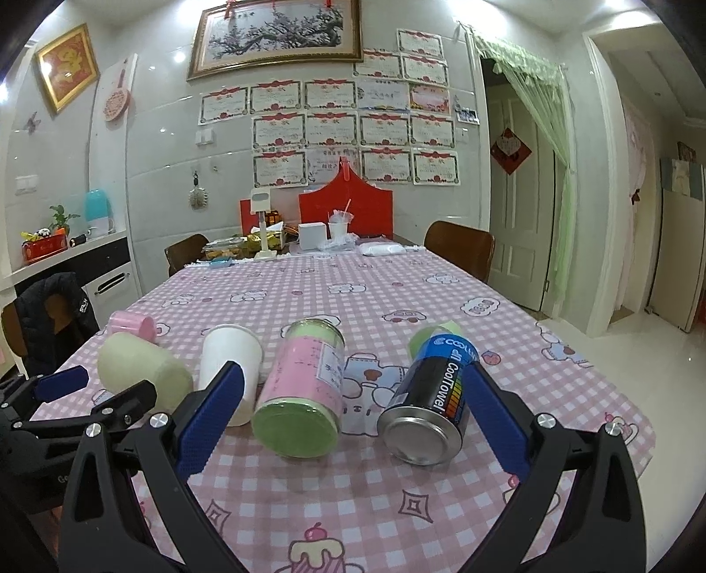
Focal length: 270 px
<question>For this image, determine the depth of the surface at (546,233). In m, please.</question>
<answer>1.729 meters</answer>
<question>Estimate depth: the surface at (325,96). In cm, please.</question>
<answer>112.3 centimeters</answer>
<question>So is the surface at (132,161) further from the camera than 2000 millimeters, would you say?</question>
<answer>no</answer>
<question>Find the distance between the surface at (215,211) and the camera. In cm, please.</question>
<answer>124.0 centimeters</answer>
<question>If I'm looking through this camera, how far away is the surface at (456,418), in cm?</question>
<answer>15.7 centimeters</answer>
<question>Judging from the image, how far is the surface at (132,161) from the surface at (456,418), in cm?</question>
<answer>178.7 centimeters</answer>
